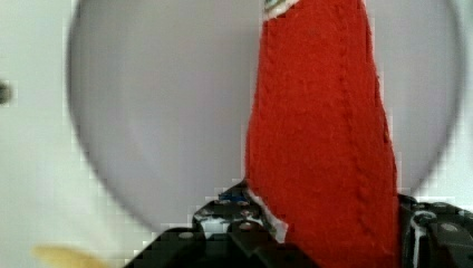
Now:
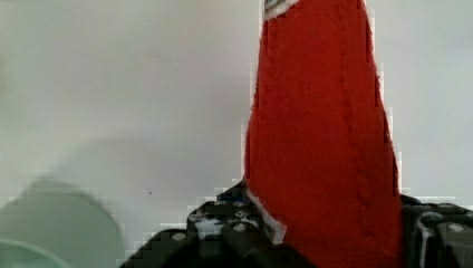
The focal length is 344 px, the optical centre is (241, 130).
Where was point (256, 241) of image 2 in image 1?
on the gripper
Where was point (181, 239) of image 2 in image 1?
on the gripper
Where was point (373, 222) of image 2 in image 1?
moved
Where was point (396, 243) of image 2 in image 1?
on the gripper
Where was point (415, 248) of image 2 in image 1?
on the gripper
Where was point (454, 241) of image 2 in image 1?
on the gripper
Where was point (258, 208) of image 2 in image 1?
on the gripper
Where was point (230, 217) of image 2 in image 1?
on the gripper
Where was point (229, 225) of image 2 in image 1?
on the gripper
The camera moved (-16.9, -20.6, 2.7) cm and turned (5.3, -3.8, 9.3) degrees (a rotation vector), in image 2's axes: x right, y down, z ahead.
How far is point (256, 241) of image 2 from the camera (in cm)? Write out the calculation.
Same point in image 1: it moves with the camera, so can't triangulate
Depth by eye: about 10.0 cm
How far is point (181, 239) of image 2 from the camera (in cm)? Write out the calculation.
Same point in image 1: it moves with the camera, so can't triangulate
Depth by eye: about 10.1 cm
